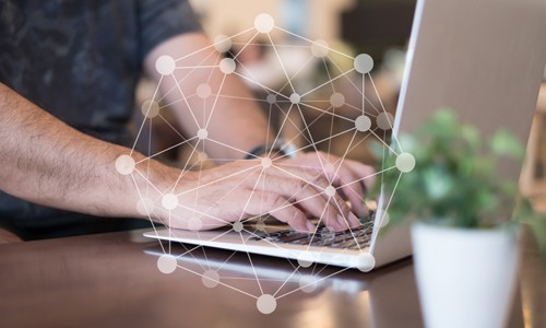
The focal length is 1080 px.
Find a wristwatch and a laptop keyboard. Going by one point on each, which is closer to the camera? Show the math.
Wristwatch: pixel (273, 150), depth ≈ 129.8 cm
Laptop keyboard: pixel (321, 237), depth ≈ 98.5 cm
Depths: 98.5 < 129.8
Answer: laptop keyboard
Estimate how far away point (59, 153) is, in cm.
109.8
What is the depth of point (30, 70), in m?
1.329
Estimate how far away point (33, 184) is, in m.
1.112
